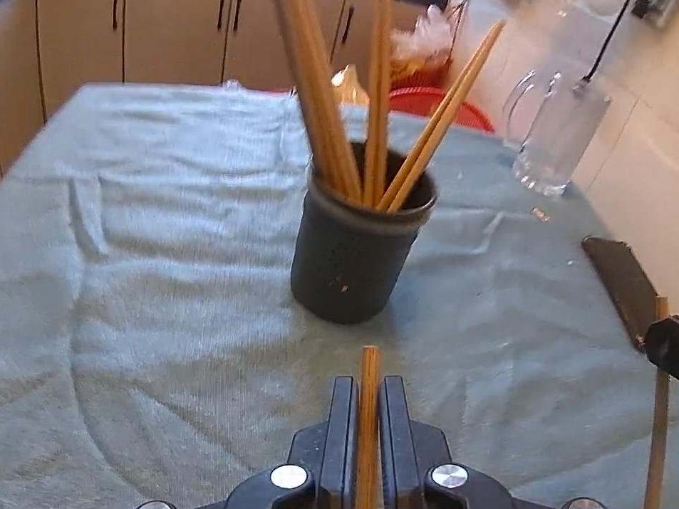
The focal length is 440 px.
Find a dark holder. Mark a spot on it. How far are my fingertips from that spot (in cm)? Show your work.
Where the fingertips would meet: pixel (369, 390), depth: about 13.1 cm
Dark holder: pixel (363, 243), depth: about 25.3 cm
Ahead = object depth - fingertip depth = 25.3 - 13.1 = 12.2 cm
Right of the fingertips: about -0.4 cm
Down from the fingertips: about -5.3 cm
Straight-line distance = sqrt(ahead^2 + right^2 + down^2) = sqrt(12.2^2 + (-0.4)^2 + (-5.3)^2) = 13.3 cm
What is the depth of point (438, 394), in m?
0.284
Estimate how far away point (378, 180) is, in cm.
28.8
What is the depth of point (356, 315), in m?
0.301
